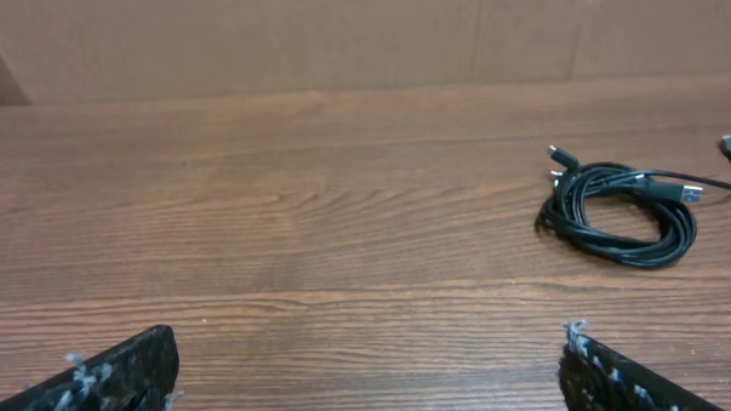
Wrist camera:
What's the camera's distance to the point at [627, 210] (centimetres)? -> 35.4 centimetres
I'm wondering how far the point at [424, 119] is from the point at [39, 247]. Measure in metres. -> 0.427 metres
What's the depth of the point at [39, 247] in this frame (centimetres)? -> 36.0 centimetres
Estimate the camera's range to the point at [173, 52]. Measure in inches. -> 22.2 inches
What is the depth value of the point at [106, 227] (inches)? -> 14.8 inches
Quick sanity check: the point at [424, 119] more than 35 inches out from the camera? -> nope
